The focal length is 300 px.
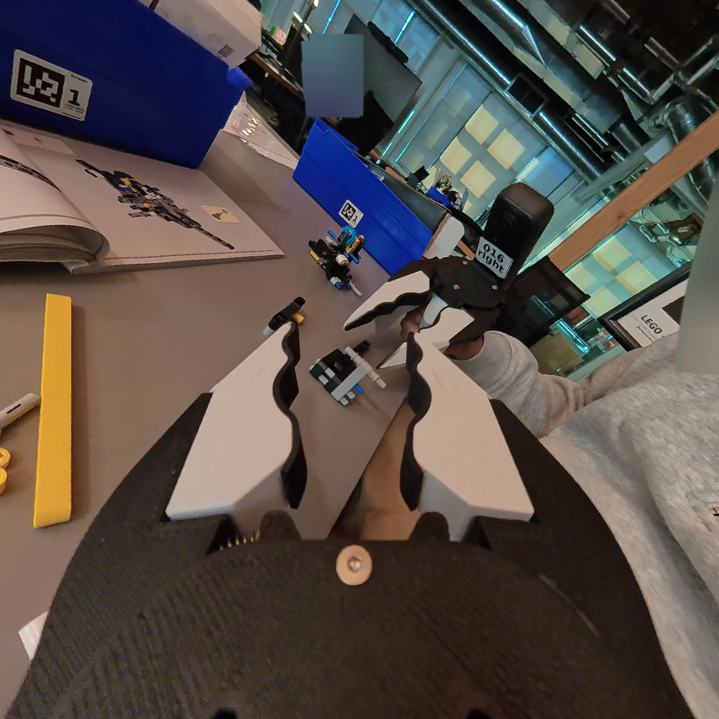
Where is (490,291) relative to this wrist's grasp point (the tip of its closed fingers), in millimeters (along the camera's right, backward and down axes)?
(126, -139, -51)

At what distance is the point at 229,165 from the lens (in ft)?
1.307

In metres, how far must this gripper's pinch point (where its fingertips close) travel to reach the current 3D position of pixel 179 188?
0.249

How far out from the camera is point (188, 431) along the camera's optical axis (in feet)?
0.261

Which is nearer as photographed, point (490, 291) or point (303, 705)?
point (303, 705)

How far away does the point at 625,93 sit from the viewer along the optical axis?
324.9 cm

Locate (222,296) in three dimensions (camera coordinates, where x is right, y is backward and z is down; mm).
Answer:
(-101, -223, -46)

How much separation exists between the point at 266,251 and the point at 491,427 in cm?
28.8

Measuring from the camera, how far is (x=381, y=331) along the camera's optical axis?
31.5cm

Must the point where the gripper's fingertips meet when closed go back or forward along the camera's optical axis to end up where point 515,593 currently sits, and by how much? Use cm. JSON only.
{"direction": "back", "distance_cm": 10.6}

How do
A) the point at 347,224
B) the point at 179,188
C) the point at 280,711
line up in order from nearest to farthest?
the point at 280,711 → the point at 179,188 → the point at 347,224

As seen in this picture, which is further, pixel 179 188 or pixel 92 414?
pixel 179 188

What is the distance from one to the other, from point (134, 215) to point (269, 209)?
20.2 cm

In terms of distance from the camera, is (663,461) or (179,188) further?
(179,188)

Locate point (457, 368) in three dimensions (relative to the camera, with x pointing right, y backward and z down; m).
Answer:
(0.034, -0.105, 0.003)

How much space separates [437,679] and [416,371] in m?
0.075

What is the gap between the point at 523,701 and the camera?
1.48 inches

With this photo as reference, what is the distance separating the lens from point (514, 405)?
0.358 metres

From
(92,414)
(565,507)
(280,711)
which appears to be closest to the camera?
(280,711)

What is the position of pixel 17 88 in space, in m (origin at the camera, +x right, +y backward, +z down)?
(-0.214, -0.188, -0.169)

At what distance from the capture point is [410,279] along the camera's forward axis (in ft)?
0.941

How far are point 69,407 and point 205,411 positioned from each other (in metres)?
0.072

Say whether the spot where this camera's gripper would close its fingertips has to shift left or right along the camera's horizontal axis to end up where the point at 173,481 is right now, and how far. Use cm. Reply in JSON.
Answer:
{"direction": "left", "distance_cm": 4.2}

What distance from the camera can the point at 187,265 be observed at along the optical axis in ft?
0.722

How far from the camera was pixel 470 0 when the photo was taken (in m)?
3.941

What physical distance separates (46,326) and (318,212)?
18.58 inches

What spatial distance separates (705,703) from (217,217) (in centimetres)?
42.9
